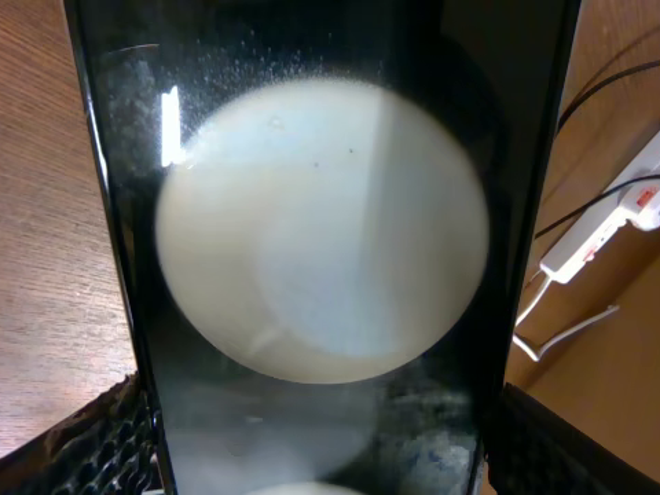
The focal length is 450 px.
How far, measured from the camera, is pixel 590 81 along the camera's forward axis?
0.374m

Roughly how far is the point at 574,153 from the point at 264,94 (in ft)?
1.448

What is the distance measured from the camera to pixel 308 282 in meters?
0.078

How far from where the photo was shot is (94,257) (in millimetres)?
229

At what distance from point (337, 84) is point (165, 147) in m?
0.028

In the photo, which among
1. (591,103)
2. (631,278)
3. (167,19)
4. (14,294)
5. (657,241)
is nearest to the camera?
(167,19)

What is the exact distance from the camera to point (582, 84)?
371mm

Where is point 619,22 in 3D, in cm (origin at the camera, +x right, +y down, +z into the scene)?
(22.8, -17.7, 34.8)

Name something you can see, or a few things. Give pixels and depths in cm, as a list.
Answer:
- phone (322, 261): 7.6 cm
- socket (604, 219): 50.7 cm

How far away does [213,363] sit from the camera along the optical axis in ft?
0.274

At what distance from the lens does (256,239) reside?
0.074 metres

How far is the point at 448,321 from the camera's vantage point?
83mm

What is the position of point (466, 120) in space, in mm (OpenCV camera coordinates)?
(21, -20, 69)

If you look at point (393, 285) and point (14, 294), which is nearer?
point (393, 285)

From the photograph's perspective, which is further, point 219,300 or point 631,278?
point 631,278

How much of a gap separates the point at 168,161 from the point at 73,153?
156mm

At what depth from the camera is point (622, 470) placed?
0.200 ft
